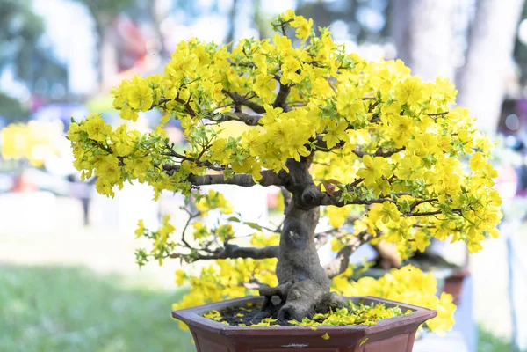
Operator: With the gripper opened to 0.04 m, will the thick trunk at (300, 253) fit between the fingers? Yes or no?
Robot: No.
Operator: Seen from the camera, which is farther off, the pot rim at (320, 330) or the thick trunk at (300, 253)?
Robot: The thick trunk.
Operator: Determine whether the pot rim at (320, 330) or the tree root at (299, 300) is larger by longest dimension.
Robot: The pot rim.
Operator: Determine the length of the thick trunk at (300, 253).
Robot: About 0.25 m.
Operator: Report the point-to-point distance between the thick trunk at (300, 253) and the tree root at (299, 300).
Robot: About 0.10 m.
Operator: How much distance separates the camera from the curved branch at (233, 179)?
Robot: About 1.39 m.
